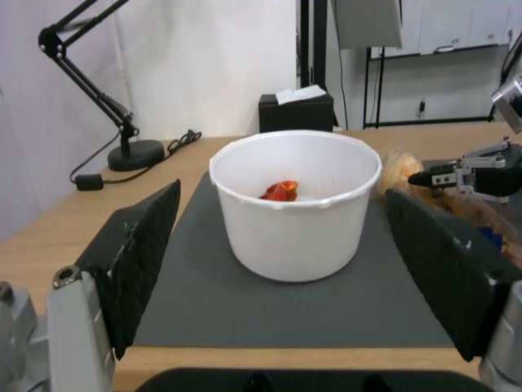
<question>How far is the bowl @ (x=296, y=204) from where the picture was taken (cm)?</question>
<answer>25.8 cm.</answer>
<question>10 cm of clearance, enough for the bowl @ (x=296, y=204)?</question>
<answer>Nope.</answer>
